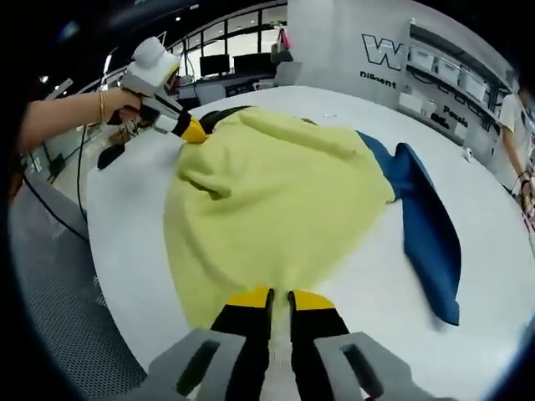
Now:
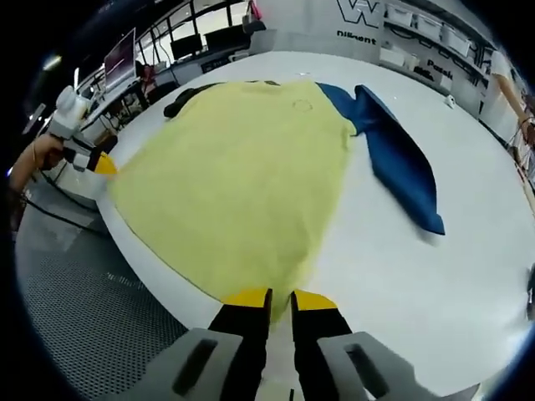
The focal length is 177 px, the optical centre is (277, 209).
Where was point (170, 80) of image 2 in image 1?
[193, 96]
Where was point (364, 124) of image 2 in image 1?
[402, 190]
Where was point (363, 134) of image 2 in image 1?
[399, 202]
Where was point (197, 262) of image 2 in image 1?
hidden
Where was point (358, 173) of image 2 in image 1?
[392, 257]
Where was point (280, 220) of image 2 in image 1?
hidden
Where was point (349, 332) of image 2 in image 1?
on the gripper
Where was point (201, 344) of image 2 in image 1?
on the gripper
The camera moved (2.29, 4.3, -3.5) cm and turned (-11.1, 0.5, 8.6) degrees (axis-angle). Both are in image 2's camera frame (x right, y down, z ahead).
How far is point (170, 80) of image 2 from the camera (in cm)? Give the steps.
Same point in image 1: (193, 96)
Lens distortion: too large to triangulate
Estimated depth ≈ 160.6 cm
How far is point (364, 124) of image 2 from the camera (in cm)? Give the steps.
Same point in image 1: (402, 190)
Lens distortion: too large to triangulate
Estimated depth ≈ 22.1 cm
